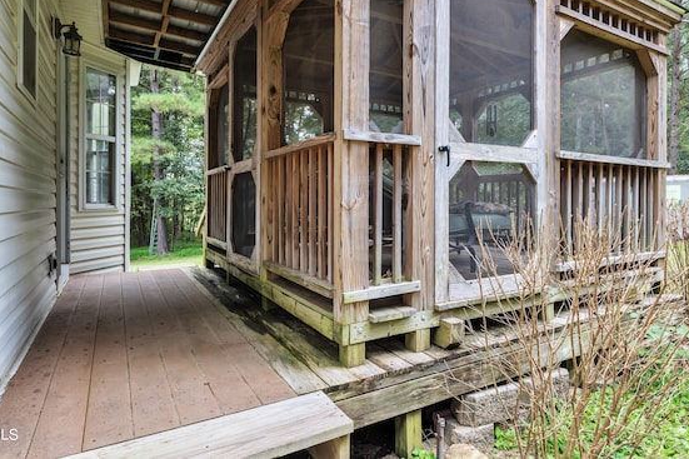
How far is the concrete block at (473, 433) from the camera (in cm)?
235.4
